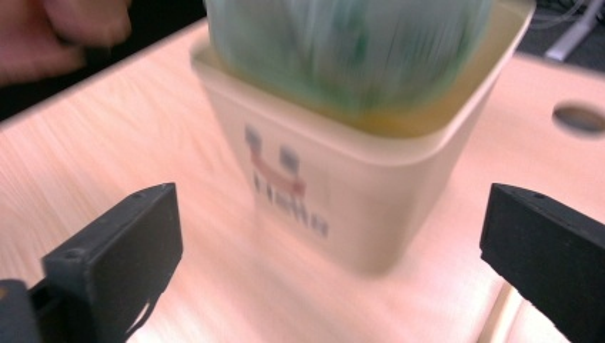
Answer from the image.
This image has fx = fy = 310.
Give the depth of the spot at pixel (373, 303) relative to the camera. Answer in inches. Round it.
9

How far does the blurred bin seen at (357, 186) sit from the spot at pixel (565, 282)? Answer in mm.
91

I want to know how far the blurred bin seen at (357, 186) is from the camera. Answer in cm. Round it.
15

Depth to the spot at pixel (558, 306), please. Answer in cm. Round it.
7

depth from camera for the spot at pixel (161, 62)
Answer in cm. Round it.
48

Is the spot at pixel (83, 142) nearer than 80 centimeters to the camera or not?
yep

